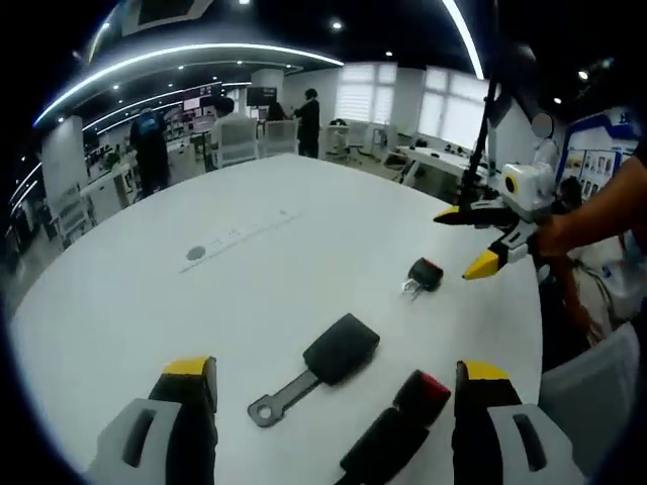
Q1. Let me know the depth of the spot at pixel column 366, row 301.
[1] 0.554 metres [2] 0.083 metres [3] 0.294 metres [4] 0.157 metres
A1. [3]

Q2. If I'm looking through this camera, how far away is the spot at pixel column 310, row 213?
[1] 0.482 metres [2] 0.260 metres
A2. [1]

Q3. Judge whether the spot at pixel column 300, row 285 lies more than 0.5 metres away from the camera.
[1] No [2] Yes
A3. [1]

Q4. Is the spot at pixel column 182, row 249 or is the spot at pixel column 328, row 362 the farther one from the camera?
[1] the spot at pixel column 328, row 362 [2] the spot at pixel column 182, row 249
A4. [2]

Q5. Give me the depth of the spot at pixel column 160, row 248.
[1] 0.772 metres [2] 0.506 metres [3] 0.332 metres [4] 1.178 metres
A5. [3]

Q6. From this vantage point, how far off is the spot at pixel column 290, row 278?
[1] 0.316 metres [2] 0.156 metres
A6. [1]

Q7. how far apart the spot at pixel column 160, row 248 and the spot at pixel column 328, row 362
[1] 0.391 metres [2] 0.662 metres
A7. [1]

